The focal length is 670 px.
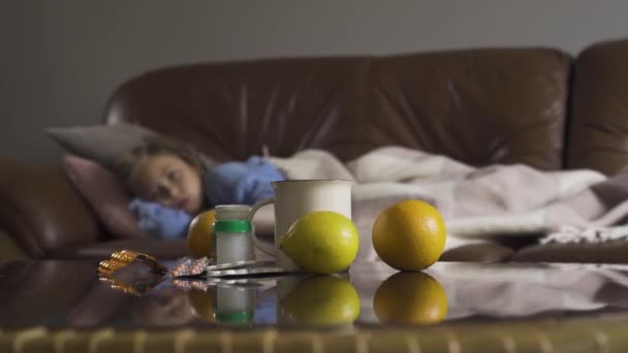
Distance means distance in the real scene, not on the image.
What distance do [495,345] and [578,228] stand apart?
135 cm

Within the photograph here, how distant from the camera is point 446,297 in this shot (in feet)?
1.89

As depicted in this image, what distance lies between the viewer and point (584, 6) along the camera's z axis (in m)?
2.40

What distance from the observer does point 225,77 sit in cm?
237

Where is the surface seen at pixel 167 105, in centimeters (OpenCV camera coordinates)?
(-52, -25, 237)

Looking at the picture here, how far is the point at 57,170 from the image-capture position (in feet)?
6.55

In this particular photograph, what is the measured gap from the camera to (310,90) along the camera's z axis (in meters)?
2.27

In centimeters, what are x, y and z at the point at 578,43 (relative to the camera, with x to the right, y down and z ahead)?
(96, -48, 242)

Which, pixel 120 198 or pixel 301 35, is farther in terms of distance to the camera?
pixel 301 35

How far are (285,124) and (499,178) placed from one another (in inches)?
30.1

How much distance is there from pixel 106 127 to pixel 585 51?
156 centimetres

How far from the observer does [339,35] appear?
8.66ft

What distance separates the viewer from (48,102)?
2889mm

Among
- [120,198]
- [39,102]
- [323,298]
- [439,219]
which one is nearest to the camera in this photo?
[323,298]

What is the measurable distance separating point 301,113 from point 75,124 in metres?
1.14

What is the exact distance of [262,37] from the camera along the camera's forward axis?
2.72 metres

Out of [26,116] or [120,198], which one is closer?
[120,198]

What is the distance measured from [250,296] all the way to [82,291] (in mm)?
189

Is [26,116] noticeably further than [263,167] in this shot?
Yes

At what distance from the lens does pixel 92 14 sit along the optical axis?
2.87 metres

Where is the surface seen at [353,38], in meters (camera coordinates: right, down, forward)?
(0.16, -0.54, 2.63)

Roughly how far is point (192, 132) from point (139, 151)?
0.29 m

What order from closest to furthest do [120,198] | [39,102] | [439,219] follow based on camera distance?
[439,219] < [120,198] < [39,102]
